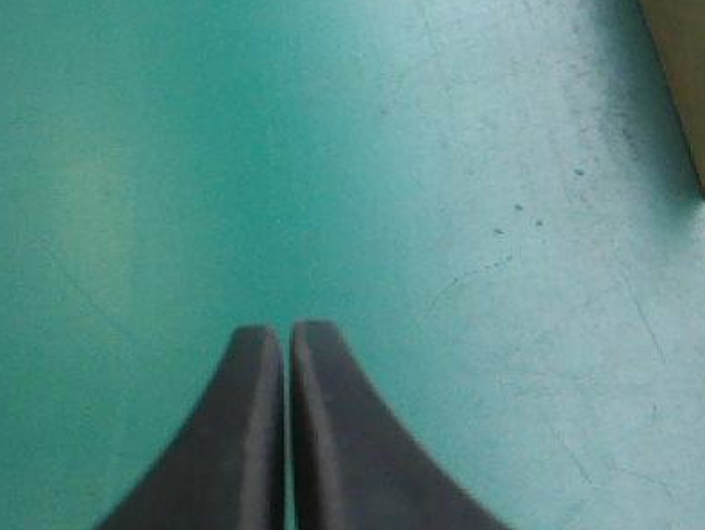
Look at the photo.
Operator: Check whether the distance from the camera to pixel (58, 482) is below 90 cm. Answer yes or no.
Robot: yes
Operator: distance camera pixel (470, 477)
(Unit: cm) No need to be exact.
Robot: Roughly 34 cm.
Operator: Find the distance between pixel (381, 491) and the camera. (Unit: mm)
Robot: Roughly 80 mm from the viewpoint.
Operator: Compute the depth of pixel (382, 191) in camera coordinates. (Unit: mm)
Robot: Its depth is about 389 mm.
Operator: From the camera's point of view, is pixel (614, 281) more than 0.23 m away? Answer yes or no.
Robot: yes
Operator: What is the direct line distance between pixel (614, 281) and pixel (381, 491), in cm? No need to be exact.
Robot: It's about 30 cm.
